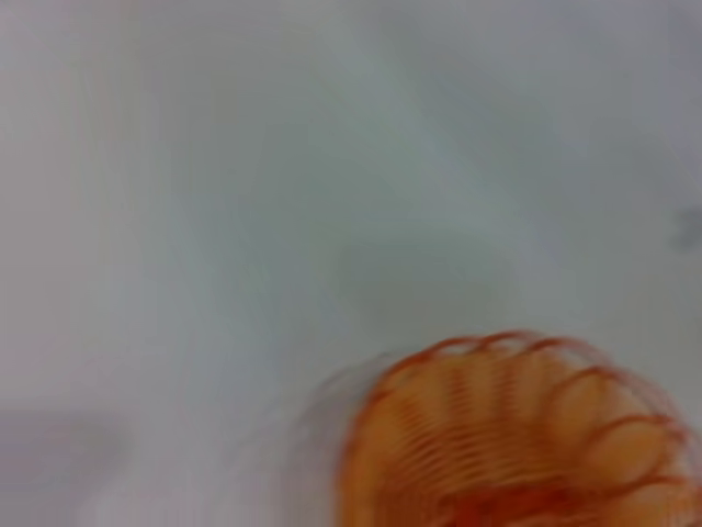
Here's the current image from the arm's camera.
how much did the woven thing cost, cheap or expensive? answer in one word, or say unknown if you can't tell unknown
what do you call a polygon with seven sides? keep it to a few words a heptagon
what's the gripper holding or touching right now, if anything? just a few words nothing that i can see
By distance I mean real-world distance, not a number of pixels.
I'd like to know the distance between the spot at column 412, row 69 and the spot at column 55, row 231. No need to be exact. ~0.25 m.
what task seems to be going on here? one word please unclear
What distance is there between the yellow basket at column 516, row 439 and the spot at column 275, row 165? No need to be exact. ~0.19 m.
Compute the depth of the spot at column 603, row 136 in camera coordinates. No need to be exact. ~0.49 m.
